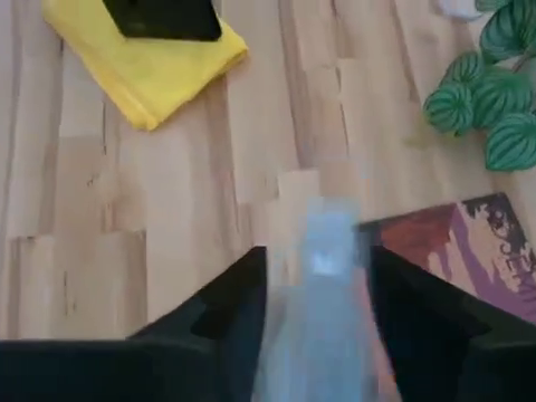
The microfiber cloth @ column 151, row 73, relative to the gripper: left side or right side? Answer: Left for the microfiber cloth @ column 151, row 73.
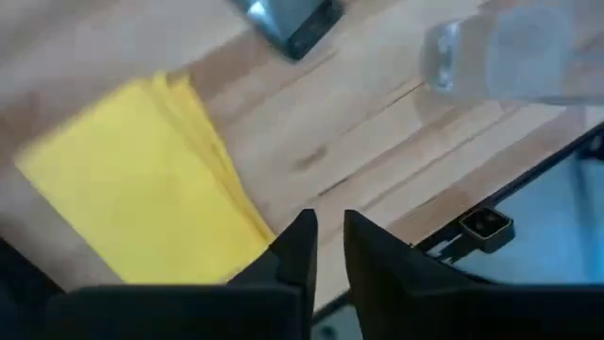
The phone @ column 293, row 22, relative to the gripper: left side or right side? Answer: Left for the phone @ column 293, row 22.
